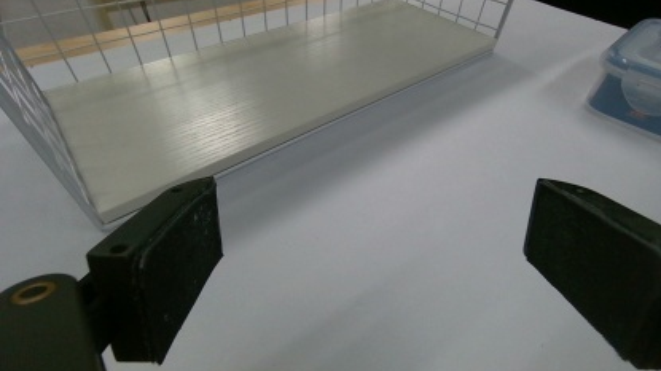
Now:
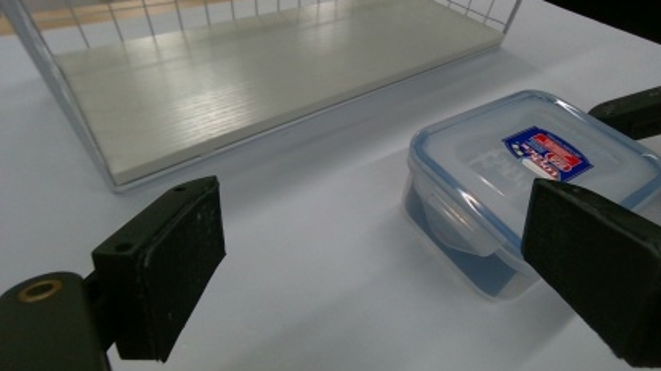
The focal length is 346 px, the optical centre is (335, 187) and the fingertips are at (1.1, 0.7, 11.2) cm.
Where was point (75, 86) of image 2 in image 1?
[63, 123]
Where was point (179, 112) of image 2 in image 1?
[167, 142]
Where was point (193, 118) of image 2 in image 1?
[181, 148]
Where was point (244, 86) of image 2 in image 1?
[234, 111]
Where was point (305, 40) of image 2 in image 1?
[296, 58]
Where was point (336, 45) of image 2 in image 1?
[329, 61]
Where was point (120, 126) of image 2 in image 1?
[107, 162]
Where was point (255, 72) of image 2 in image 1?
[245, 95]
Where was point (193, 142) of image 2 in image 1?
[182, 173]
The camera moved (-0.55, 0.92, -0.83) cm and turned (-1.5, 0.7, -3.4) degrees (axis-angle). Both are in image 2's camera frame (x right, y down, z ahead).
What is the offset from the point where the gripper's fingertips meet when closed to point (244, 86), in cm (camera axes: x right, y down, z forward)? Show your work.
In image 1: (234, 111)
Lens distortion: small
Corrected for the turn = (234, 111) rotated by (1.5, -0.7, 3.4) degrees = (234, 95)
Disparity in x = 234 − 244 = -10 px
Pixels from centre = 234 − 335 = -101 px
Depth = (focal length × move right − pixels from centre × move ahead) / disparity = (346 × (-0.55) − (-101) × (-0.83)) / (-10) = (-190.3 − 83.83) / (-10) = -274.13 / (-10) = 27.4 cm
Right of the camera = (x − centre x) × depth / focal length = (244 − 335) × 27.4 / 346 = -7.2 cm
Down from the camera = (y − centre y) × depth / focal length = (86 − 187) × 27.4 / 346 = -8.0 cm
From the fingertips = (right, down, depth) − fingertips = (-7.2, -8.0, 27.4) − (1.1, 0.7, 11.2) = (-8.3, -8.7, 16.2) cm
Between the fingers? no
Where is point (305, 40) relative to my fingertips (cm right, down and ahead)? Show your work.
In image 1: (296, 58)
Lens distortion: small
Corrected for the turn = (296, 58) rotated by (1.5, -0.7, 3.4) degrees = (299, 45)
Disparity in x = 299 − 305 = -6 px, too small to triangulate
Estimated depth ≈ 33.1 cm
Right of the camera = (x − centre x) × depth / focal length = (305 − 335) × 33.1 / 346 = -2.9 cm
Down from the camera = (y − centre y) × depth / focal length = (40 − 187) × 33.1 / 346 = -14.1 cm
From the fingertips = (right, down, depth) − fingertips = (-2.9, -14.1, 33.1) − (1.1, 0.7, 11.2) = (-4.0, -14.8, 21.9) cm
Between the fingers? no
